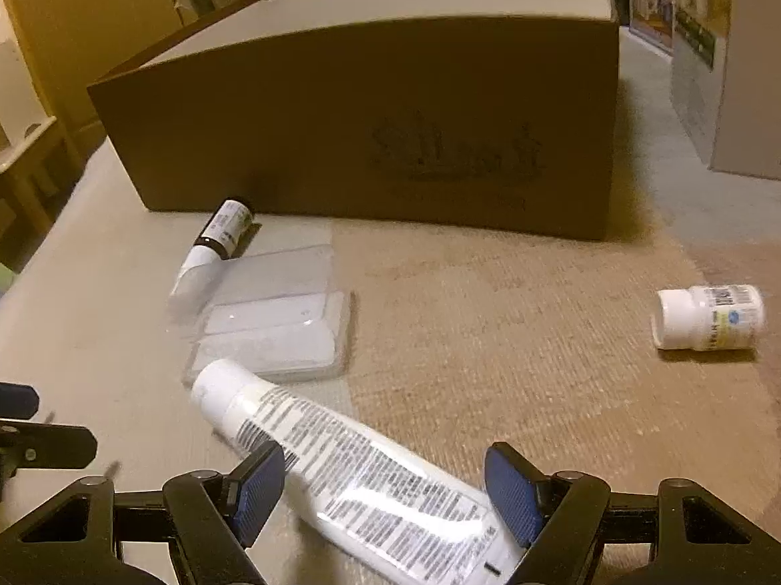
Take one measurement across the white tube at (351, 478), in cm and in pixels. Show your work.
True span ≈ 4.1 cm
Edges: (321, 533), (378, 433)
Apparent span = √((378 - 321)² + (533 - 433)²) = 115 px
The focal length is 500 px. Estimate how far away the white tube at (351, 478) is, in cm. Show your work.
Distance from the camera = focal length × true span / apparent span = 500 × 4.1 / 115 = 17.8 cm
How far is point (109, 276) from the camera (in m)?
0.317
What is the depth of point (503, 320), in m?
0.220
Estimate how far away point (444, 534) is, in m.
0.155
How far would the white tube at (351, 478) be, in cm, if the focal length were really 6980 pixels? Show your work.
Distance from the camera = focal length × true span / apparent span = 6980 × 4.1 / 115 = 248.9 cm
